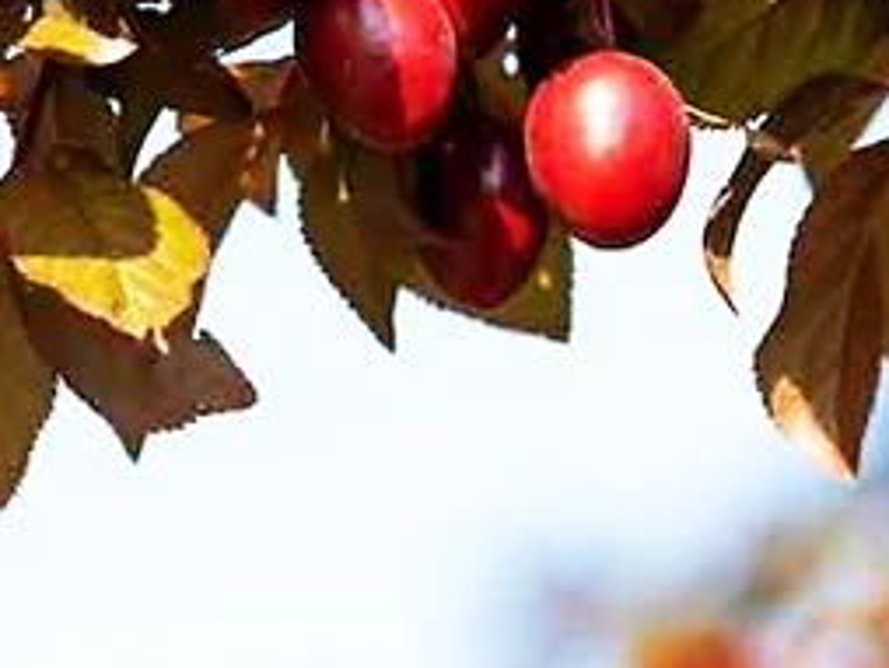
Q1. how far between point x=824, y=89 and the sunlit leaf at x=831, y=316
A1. 3.7 cm.

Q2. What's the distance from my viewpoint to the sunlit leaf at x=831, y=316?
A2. 79.9 cm.

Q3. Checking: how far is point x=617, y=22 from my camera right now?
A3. 78.7 cm.

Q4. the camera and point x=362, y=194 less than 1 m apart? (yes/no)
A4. Yes.

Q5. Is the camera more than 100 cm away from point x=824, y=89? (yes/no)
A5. No.

